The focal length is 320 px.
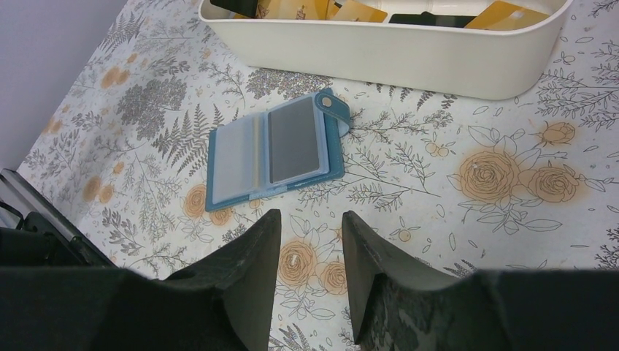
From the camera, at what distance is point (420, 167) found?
263mm

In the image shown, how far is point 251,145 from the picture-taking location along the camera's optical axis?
335mm

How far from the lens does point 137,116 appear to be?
0.472m

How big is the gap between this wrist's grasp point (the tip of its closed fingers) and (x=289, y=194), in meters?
0.161

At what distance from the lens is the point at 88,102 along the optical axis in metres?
0.557

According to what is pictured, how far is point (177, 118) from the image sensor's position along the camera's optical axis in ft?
1.404

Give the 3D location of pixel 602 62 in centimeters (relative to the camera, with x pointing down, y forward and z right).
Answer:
(-8.7, 23.2, 21.6)

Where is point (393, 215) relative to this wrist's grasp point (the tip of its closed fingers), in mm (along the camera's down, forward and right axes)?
(11, 110, 67)

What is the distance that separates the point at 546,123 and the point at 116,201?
48.4 centimetres

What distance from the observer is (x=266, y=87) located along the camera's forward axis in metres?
0.376

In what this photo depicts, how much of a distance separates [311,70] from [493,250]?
0.240 m

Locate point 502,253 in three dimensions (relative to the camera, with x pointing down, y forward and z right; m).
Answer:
(0.051, 0.217, 0.132)

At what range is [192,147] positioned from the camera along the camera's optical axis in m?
0.394

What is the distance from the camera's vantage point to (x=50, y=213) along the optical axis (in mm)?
474

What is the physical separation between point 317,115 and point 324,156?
0.046 metres

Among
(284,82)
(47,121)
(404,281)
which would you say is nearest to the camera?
(404,281)

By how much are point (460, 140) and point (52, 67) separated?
0.743 metres

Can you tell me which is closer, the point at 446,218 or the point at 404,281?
the point at 404,281

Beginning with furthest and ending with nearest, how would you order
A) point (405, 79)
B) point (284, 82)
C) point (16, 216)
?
point (16, 216) > point (284, 82) > point (405, 79)

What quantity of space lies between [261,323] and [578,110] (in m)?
0.265

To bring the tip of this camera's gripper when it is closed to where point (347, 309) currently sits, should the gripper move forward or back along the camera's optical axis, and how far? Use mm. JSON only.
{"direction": "forward", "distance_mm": 99}

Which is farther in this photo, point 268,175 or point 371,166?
point 268,175

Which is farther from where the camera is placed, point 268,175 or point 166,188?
point 166,188

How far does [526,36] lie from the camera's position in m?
0.193

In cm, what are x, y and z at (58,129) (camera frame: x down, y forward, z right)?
(-9.1, 57.2, -46.6)

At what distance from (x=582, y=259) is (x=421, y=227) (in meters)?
0.100

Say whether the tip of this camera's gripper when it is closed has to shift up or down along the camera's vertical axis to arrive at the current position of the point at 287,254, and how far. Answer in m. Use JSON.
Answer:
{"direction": "down", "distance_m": 0.050}
